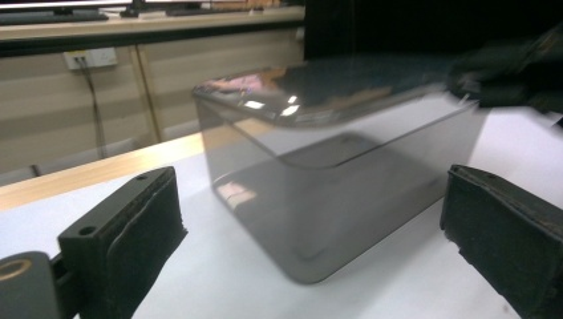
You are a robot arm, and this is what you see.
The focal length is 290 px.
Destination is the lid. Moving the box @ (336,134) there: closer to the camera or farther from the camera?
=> closer
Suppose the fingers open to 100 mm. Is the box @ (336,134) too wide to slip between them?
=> yes
